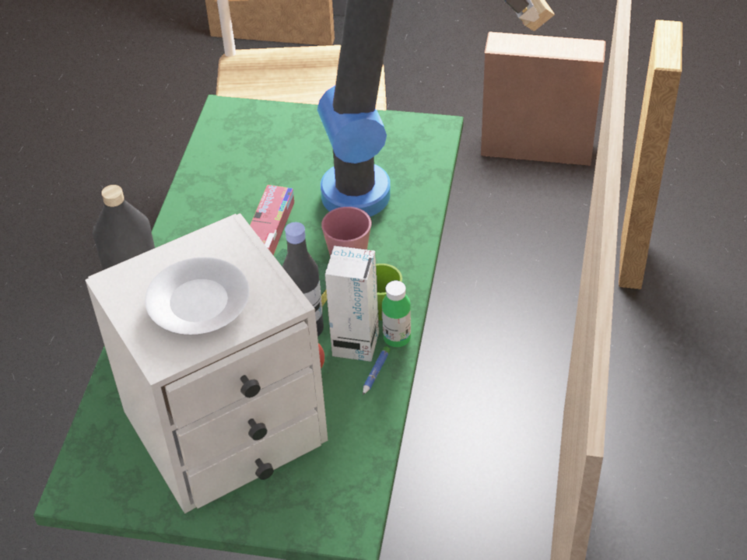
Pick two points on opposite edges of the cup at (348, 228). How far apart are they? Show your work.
True size ≈ 8.2 cm
Edge pixels: (323, 233), (370, 225)
Size in pixels = sqrt((370 - 323)^2 + (233 - 225)^2) = 48 px
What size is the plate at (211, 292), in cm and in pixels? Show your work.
True size ≈ 14.2 cm
Edge pixels: (145, 305), (248, 285)
Size in pixels = sqrt((248 - 145)^2 + (305 - 285)^2) = 105 px
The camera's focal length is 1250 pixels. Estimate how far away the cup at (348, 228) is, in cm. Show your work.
Depth = focal length * true size / size in pixels = 1250 * 8.2 / 48 = 213.5 cm
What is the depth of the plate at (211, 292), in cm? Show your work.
Depth = focal length * true size / size in pixels = 1250 * 14.2 / 105 = 169.0 cm
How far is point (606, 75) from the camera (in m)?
3.980
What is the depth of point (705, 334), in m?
3.235
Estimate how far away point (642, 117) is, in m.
3.084
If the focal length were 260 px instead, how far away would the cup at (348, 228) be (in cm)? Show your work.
Depth = focal length * true size / size in pixels = 260 * 8.2 / 48 = 44.4 cm
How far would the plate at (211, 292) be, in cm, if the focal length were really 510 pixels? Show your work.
Depth = focal length * true size / size in pixels = 510 * 14.2 / 105 = 69.0 cm
